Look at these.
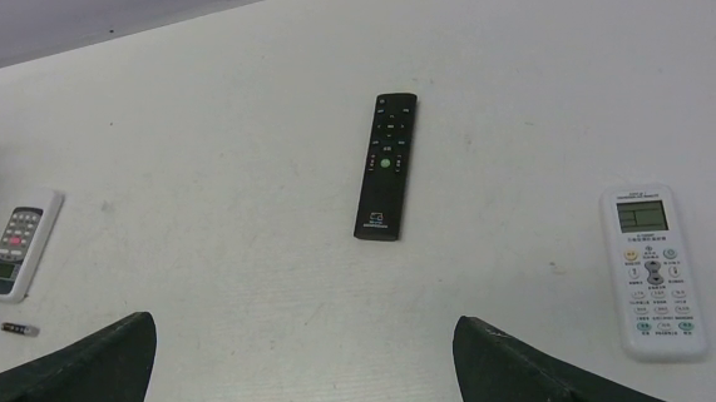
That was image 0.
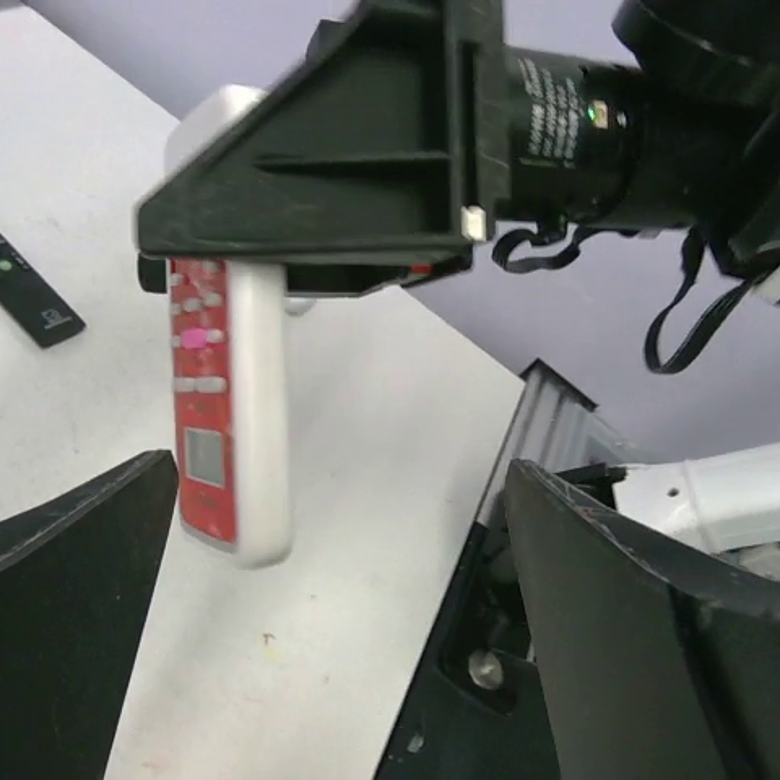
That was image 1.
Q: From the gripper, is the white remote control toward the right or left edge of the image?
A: Left
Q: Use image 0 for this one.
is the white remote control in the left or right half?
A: Right
